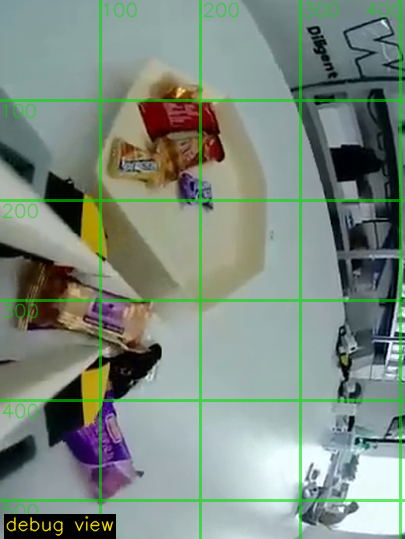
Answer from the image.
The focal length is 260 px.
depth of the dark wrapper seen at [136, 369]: 14.6 centimetres
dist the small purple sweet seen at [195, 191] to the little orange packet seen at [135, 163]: 6.2 centimetres
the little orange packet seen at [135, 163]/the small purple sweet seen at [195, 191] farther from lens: The small purple sweet
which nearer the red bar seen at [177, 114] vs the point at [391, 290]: The red bar seen at [177, 114]
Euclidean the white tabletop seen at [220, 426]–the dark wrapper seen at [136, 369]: 14.2 centimetres
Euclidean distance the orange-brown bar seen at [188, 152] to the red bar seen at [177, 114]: 3.4 centimetres
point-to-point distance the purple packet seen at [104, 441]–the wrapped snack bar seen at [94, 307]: 7.4 centimetres
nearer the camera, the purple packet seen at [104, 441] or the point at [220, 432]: The purple packet seen at [104, 441]
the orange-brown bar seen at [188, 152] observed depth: 18.7 centimetres
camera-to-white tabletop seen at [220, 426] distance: 23.1 centimetres
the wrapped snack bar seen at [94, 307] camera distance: 12.0 centimetres
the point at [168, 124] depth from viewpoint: 17.2 centimetres
